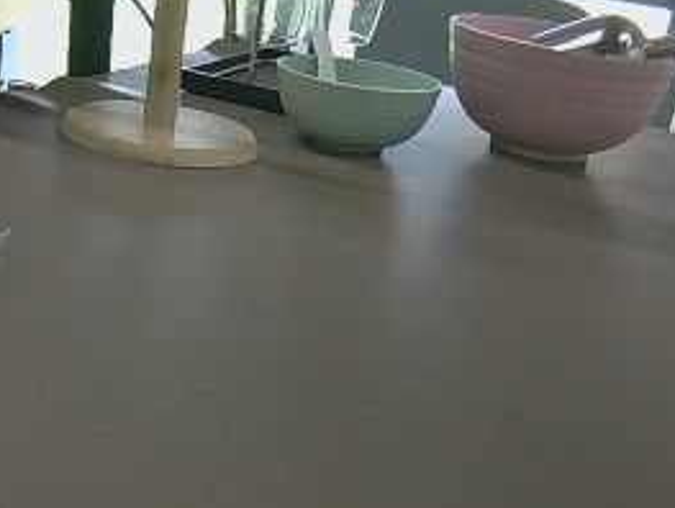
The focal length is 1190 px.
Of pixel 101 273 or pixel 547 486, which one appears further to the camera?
pixel 101 273

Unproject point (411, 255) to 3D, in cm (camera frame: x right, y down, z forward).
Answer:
(4.5, 0.1, 73.3)

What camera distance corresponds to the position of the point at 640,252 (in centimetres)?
81.8

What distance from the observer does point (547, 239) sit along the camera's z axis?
0.811 meters

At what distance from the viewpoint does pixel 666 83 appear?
1.020m

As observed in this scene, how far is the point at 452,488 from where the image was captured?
456 millimetres

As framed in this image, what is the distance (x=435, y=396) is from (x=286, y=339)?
0.080 metres

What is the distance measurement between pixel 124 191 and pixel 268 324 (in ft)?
0.729

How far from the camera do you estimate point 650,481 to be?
1.606 feet

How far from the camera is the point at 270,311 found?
605 millimetres

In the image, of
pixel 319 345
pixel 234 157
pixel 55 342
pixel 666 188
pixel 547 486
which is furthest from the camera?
pixel 666 188

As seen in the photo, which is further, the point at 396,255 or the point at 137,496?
the point at 396,255

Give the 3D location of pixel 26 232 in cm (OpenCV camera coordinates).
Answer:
(-17.4, -1.3, 66.3)

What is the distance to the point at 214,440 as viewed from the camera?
460 millimetres

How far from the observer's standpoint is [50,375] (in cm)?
49.1

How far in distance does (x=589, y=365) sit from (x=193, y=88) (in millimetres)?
590

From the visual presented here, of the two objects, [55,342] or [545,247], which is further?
[545,247]

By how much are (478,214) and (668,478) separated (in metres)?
0.375

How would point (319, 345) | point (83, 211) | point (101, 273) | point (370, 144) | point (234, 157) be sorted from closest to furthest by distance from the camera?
point (319, 345) → point (101, 273) → point (83, 211) → point (234, 157) → point (370, 144)

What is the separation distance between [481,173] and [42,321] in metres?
0.500

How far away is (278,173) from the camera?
87.3 centimetres

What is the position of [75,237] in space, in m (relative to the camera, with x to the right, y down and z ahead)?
(-0.147, -0.010, 0.667)

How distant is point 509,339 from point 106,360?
8.50 inches
